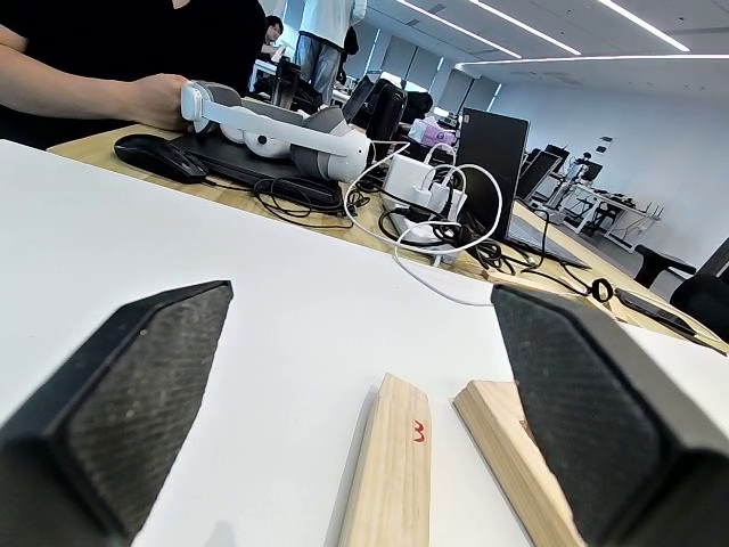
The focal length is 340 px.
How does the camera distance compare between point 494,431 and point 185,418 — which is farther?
point 494,431

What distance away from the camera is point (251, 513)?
158mm

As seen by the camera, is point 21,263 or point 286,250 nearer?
point 21,263

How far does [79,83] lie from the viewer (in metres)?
0.475

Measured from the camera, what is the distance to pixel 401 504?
0.536ft

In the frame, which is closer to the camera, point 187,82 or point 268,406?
point 268,406

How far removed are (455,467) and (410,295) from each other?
8.17 inches

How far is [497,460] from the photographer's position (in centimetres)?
22.0

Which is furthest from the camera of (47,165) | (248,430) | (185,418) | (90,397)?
(47,165)

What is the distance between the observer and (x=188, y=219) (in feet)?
1.206

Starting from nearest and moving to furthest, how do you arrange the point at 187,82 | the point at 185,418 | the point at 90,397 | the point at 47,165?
1. the point at 90,397
2. the point at 185,418
3. the point at 47,165
4. the point at 187,82

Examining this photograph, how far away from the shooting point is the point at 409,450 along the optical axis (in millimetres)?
190

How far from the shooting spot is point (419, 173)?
1.900 feet

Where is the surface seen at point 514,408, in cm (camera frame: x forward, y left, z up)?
(24.5, -10.7, -8.9)

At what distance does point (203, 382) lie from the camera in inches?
3.29

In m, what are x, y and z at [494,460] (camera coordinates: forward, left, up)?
(0.222, -0.085, -0.115)

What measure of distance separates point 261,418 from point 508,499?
0.157 m

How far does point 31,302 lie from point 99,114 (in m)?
0.423

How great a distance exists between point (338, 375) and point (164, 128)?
0.535 m

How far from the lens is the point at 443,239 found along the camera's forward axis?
1.711 ft

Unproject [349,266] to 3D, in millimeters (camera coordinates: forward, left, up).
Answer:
(405, 16, 20)

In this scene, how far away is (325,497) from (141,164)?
45.3cm

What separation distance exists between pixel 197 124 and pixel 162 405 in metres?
0.554
